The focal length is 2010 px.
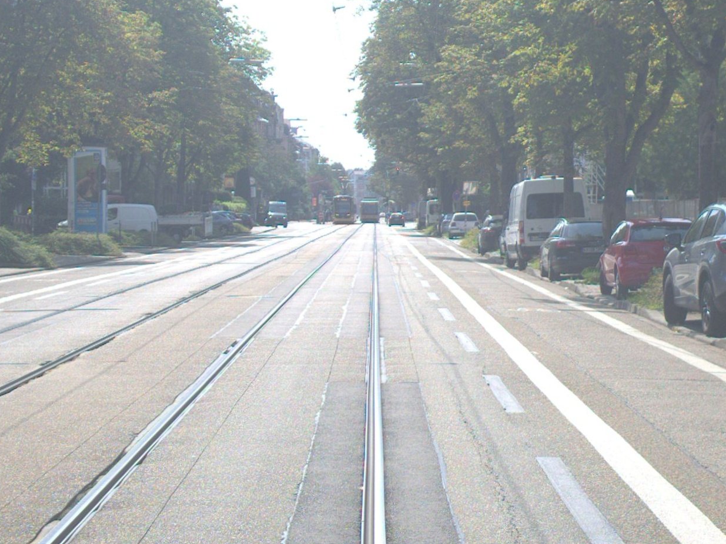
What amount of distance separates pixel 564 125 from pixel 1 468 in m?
51.0

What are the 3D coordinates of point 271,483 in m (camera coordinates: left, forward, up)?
(0.50, 11.09, -1.15)

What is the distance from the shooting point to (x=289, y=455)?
1228cm

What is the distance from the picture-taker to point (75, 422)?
1396 centimetres

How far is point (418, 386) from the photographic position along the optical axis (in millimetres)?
16658

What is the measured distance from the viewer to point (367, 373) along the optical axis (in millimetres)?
18022

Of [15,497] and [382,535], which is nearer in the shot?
[382,535]

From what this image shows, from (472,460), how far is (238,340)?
1035cm

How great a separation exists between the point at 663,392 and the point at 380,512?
23.6 ft

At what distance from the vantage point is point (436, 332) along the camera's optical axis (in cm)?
2379

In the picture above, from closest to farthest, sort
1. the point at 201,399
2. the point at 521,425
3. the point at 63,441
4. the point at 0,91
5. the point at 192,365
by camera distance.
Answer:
the point at 63,441 < the point at 521,425 < the point at 201,399 < the point at 192,365 < the point at 0,91

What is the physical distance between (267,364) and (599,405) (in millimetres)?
4307

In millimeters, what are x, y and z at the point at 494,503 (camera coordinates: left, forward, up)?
(-671, 10331, -1181)

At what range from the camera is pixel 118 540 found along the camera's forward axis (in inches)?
366

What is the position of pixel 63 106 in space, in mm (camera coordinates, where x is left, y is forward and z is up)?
(10057, 67934, 5539)

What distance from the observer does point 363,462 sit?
38.5 feet

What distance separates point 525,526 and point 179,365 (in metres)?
9.34

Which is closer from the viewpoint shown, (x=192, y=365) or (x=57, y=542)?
(x=57, y=542)

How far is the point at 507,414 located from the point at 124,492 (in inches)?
180

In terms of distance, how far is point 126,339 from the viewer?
2270 centimetres

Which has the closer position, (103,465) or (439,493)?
(439,493)

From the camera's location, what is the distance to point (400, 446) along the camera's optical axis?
41.5ft

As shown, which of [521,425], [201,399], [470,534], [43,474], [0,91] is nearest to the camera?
[470,534]
